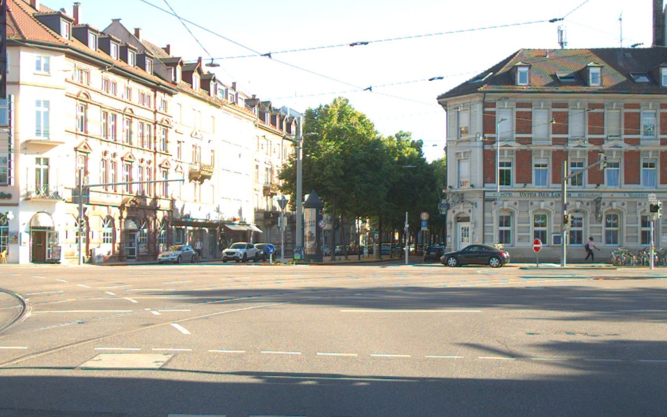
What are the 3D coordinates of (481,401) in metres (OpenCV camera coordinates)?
(1.40, 1.74, 7.93)

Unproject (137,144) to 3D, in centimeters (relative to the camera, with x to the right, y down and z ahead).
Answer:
(-1636, -508, 6972)

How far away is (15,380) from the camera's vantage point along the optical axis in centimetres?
812

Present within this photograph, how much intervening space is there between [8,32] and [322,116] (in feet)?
206

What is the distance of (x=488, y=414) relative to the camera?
7314 mm

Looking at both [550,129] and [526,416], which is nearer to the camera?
[526,416]

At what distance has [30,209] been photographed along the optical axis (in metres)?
56.7

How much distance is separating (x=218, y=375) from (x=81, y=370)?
147cm

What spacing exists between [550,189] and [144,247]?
112 ft

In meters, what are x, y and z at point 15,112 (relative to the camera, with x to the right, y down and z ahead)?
(-21.63, -6.20, 56.66)

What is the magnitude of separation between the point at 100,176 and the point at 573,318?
5277cm

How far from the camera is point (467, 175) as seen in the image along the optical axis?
2336 inches

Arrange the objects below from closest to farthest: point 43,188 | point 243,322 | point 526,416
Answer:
point 526,416
point 243,322
point 43,188

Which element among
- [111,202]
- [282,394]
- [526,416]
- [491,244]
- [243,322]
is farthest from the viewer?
[111,202]

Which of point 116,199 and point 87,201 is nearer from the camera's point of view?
point 87,201

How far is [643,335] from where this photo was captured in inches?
525

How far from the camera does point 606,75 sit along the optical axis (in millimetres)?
60566

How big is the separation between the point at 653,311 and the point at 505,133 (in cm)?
4209

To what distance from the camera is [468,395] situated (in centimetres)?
815

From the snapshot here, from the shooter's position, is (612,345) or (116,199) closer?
(612,345)

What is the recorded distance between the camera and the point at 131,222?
67674 mm

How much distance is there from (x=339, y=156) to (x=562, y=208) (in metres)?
20.8

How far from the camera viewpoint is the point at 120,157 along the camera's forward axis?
220 feet
